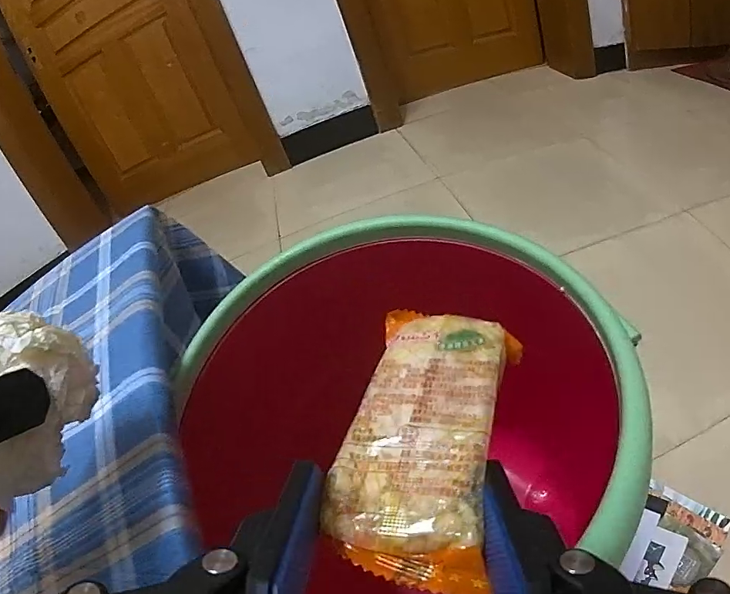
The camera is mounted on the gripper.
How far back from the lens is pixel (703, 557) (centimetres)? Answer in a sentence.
Pixel (703, 557) sits about 26.6cm away.

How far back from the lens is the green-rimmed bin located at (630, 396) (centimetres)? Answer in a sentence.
The green-rimmed bin located at (630, 396) sits about 14.7cm away.

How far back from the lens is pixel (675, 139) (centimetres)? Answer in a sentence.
Pixel (675, 139) sits about 121.0cm away.

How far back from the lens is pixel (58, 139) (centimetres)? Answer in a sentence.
Pixel (58, 139) sits about 172.9cm away.

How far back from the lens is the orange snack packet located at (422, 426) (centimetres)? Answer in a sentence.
The orange snack packet located at (422, 426) sits about 12.3cm away.

